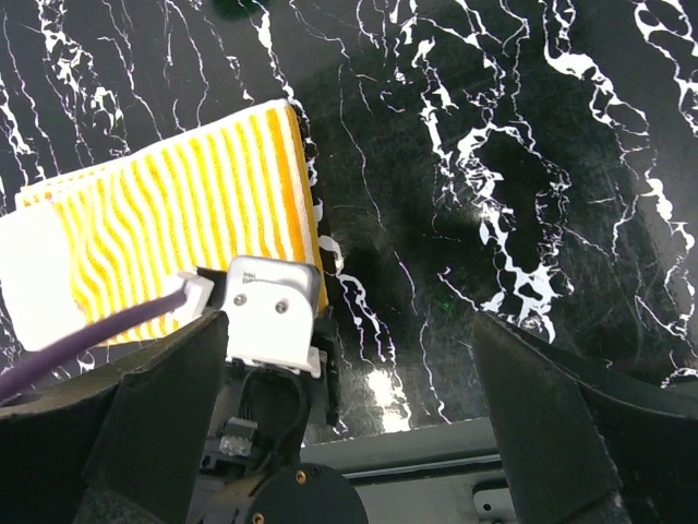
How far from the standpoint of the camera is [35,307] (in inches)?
17.79

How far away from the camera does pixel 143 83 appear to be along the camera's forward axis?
40.2cm

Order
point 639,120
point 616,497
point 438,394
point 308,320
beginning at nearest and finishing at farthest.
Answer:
point 616,497 → point 308,320 → point 639,120 → point 438,394

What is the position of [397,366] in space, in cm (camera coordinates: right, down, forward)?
(3.7, 8.3, 35.7)

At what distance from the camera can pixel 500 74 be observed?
0.989 ft

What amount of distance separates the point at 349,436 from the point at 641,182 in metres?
0.302

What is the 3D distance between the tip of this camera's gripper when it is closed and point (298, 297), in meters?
0.050

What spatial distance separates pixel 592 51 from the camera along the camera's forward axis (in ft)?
0.923

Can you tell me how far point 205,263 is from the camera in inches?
15.11

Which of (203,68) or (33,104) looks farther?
(33,104)

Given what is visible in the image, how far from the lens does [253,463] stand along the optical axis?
22.2cm

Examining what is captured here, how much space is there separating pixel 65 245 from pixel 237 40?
0.869 ft

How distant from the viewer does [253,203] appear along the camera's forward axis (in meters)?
0.359

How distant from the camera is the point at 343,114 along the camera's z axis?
1.125 feet

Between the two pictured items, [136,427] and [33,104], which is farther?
[33,104]

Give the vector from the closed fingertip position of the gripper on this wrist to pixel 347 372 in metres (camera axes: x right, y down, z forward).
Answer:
(-0.003, 0.073, 0.224)

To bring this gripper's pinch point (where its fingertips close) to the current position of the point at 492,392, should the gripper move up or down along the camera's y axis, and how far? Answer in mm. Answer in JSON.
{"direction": "down", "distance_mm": 19}

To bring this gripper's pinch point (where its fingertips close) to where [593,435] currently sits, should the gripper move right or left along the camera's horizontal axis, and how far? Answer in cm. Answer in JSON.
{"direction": "right", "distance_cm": 4.5}

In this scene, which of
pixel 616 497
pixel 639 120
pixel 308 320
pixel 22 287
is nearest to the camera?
pixel 616 497

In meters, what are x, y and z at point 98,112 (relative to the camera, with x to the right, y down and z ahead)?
(-0.256, -0.154, 0.424)

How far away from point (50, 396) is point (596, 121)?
32.7 centimetres

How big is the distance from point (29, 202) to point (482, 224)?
0.453 metres

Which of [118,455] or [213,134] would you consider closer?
[118,455]

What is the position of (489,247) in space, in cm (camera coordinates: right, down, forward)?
(10.2, -1.5, 32.0)

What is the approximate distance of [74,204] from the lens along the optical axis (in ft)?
1.359

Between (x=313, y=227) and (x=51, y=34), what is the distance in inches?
13.73

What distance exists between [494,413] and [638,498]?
0.202 ft
